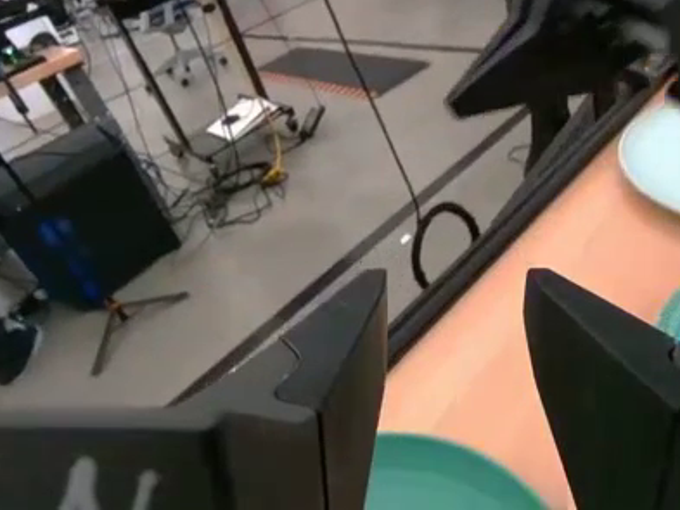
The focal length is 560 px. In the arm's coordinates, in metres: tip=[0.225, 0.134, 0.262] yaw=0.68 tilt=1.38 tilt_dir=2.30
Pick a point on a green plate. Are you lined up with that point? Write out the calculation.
Green plate: at (429, 474)
Where the gripper would land if lowered straight down: below the picture
Offset right in the picture ≈ -0.061 m
Offset up in the picture ≈ 0.130 m
Picture right, in the arm's axes = (cos(yaw), sin(yaw)) = (cos(0.68), sin(0.68)) = (0.778, 0.629)
Picture up, in the arm's axes = (-sin(yaw), cos(yaw)) = (-0.629, 0.778)
Move = offset right × picture right + offset up × picture up = -0.061 × (0.778, 0.629) + 0.130 × (-0.629, 0.778) = (-0.129, 0.063) m
Target = tip + move = (0.225, 0.134) + (-0.129, 0.063) = (0.096, 0.197) m
Distance to move = √((-0.129)² + 0.063²) = 0.144 m
Lined up (within 0.02 m)? 0.144 ≥ 0.02, so no
